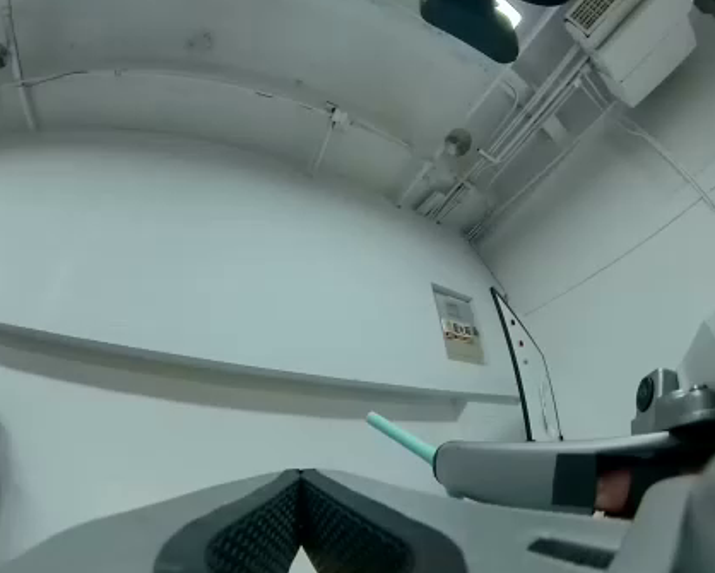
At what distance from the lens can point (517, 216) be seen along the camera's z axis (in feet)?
8.225

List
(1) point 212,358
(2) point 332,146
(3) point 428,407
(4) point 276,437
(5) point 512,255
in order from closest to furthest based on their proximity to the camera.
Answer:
(1) point 212,358 < (4) point 276,437 < (3) point 428,407 < (2) point 332,146 < (5) point 512,255

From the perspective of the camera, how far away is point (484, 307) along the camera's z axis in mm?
2189

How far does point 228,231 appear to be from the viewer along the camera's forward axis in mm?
1289

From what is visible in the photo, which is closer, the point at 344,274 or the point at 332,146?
the point at 344,274

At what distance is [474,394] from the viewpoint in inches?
61.07

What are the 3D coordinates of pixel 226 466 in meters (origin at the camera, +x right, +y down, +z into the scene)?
(-0.510, 0.724, 0.785)

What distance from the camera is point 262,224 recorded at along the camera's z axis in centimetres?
143.7

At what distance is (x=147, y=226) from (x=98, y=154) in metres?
0.900

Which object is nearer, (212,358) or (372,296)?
(212,358)

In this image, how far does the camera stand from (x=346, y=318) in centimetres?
133.7

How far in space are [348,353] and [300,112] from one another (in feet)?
5.647

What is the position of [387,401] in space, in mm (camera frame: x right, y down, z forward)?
(189, 635, 1379)

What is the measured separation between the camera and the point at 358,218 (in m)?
1.939

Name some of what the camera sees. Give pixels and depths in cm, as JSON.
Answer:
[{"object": "straw", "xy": [401, 437], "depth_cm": 13.7}]

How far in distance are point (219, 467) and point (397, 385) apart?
0.938 meters

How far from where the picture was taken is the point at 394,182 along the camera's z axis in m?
2.316

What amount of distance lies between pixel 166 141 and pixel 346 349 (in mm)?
1951
